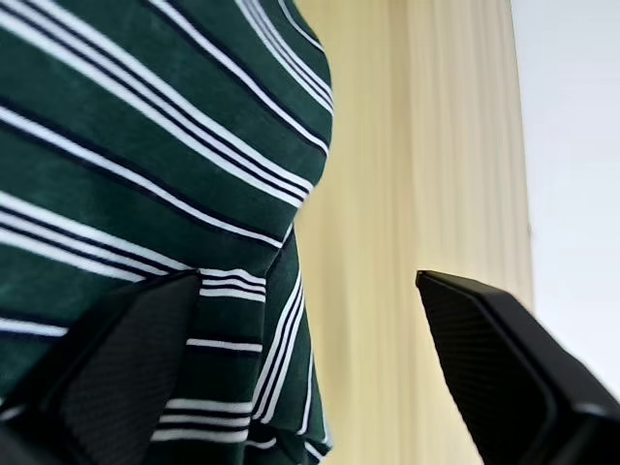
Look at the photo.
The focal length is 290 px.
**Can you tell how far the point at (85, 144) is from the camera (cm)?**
7.9 cm.

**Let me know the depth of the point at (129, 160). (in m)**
0.088 m.

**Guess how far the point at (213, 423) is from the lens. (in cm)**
9.6 cm.

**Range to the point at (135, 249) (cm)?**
8.9 cm.

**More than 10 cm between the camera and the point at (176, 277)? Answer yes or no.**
No.

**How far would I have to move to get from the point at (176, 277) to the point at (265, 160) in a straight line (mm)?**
64 mm.

